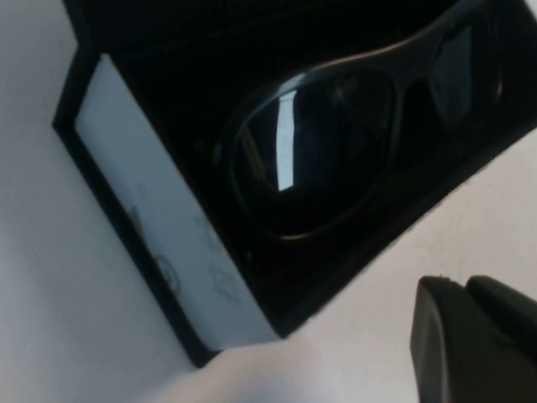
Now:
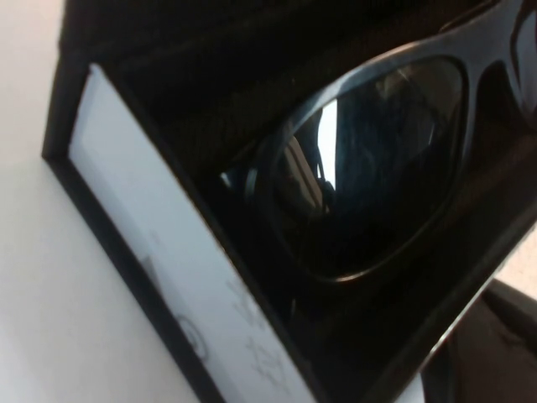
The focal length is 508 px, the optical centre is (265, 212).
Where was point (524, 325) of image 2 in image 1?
on the gripper
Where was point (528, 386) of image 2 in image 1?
on the gripper
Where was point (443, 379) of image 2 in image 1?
on the gripper
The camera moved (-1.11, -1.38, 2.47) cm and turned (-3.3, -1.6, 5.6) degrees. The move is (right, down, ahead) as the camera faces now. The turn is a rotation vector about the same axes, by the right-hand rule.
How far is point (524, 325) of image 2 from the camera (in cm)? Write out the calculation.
In image 1: it moves with the camera, so can't triangulate
Estimated depth ≈ 8.7 cm
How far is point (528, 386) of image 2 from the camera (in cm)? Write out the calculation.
In image 1: it moves with the camera, so can't triangulate
Estimated depth ≈ 6.7 cm
